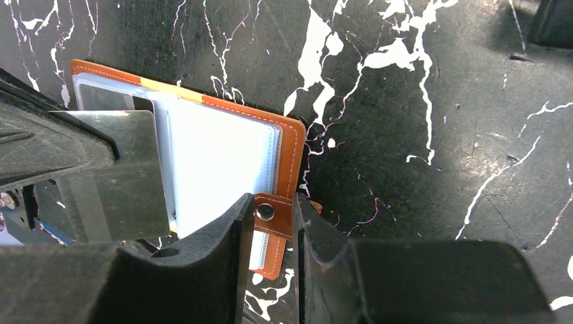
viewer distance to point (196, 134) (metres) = 0.156
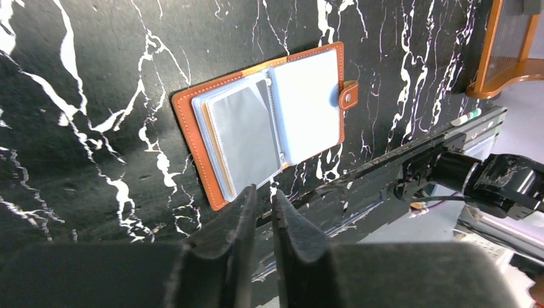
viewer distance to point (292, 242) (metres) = 0.072
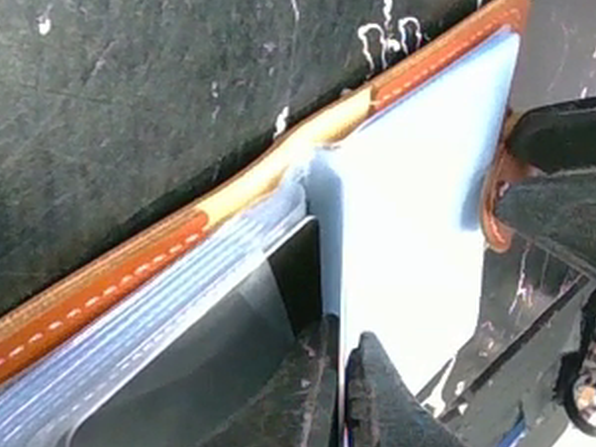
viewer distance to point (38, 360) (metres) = 0.113
